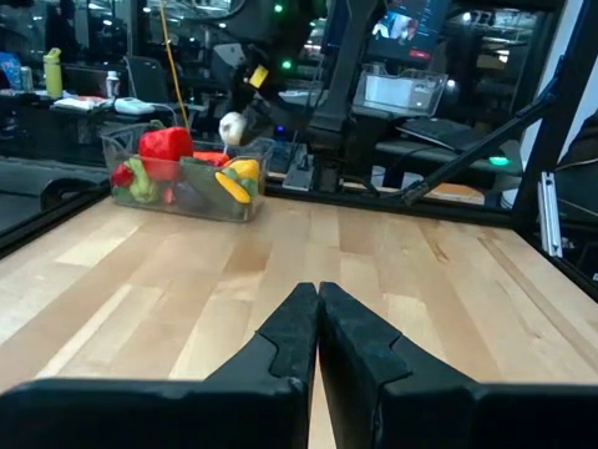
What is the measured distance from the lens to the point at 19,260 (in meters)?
0.434

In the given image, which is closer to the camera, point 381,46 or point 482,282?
point 482,282

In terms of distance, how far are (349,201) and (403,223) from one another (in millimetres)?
108

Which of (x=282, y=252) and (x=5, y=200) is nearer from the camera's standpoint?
(x=282, y=252)

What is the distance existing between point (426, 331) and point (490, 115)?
11.861ft

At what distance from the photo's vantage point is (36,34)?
2.865 meters

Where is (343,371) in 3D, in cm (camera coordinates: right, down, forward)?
(0.8, 2.8, 7.6)

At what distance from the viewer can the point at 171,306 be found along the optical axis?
392 mm

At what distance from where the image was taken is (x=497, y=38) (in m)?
3.346

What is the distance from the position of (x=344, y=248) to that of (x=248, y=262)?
0.488 ft

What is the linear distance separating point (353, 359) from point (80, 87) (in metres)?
2.509

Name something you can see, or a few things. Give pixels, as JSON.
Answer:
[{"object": "clear bin", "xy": [185, 181]}]

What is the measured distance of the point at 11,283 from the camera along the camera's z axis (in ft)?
1.277

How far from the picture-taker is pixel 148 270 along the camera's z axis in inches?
17.78

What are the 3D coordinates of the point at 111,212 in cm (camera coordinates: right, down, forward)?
(-28.3, -1.8, 59.4)

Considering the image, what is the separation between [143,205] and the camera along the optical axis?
24.53 inches

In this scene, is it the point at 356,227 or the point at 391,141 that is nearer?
the point at 356,227

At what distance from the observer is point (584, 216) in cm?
98.7
